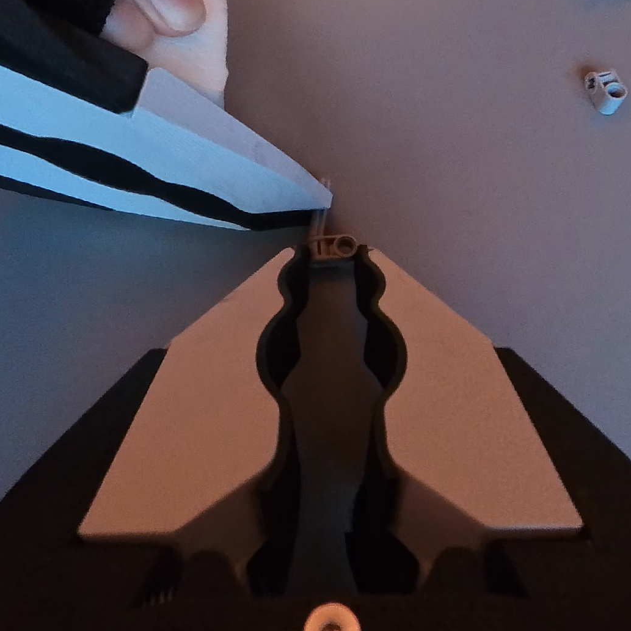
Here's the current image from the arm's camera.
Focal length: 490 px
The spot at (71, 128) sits 4.6 inches from the camera.
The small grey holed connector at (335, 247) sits 5.9 inches from the camera.
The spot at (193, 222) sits 6.1 inches from the camera.
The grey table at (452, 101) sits 6.8 inches from the camera.
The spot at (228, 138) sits 4.9 inches from the camera.
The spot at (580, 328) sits 5.8 inches from the camera.
